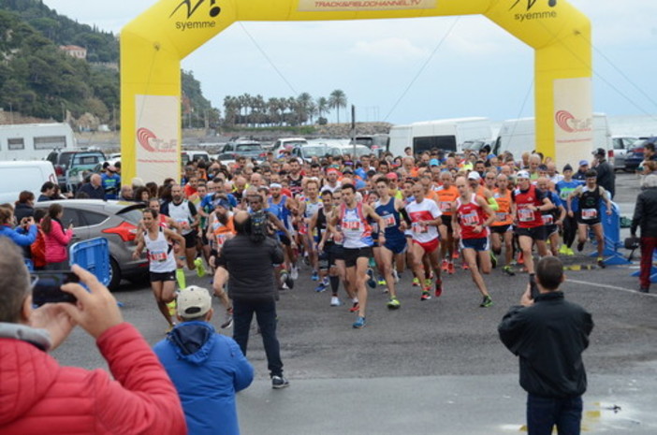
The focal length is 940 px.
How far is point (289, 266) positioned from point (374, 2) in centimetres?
731

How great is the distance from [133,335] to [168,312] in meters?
9.25

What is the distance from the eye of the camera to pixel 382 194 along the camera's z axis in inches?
525

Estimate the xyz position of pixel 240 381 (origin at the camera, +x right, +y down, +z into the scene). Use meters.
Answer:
(-0.48, 0.88, 5.05)

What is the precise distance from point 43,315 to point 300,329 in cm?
950

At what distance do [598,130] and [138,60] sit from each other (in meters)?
19.1

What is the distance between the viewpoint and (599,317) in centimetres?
1184

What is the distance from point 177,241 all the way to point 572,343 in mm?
7256

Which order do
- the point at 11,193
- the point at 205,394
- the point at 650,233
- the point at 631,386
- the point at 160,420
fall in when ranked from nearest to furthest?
the point at 160,420 → the point at 205,394 → the point at 631,386 → the point at 650,233 → the point at 11,193

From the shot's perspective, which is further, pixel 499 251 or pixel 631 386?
pixel 499 251

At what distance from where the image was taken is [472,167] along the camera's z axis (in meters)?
20.2

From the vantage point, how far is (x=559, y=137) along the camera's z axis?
21453mm

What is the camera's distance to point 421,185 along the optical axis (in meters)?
13.6

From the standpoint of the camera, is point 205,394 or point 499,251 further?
point 499,251

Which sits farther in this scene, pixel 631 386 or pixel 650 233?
pixel 650 233

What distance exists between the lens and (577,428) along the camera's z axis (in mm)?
5410

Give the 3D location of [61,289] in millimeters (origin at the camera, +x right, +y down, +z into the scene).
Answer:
(-695, 187, 2441)

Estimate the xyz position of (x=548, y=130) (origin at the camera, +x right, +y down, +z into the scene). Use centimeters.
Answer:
(508, -201, 2164)

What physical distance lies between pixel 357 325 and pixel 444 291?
114 inches

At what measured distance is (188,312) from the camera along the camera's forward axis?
17.8 ft

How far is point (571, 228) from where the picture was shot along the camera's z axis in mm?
17438

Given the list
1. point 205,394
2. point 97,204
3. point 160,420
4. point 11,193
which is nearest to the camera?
point 160,420

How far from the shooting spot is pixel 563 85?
69.8 feet
